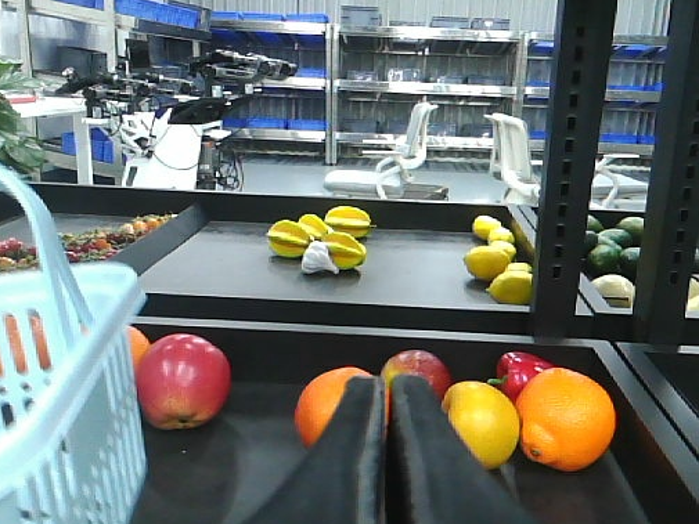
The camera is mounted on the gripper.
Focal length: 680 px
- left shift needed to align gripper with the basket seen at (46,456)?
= yep
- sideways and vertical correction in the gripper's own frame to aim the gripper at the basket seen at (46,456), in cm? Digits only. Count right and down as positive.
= [-15.6, 12.9]
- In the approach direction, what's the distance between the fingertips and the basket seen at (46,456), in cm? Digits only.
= 16.3
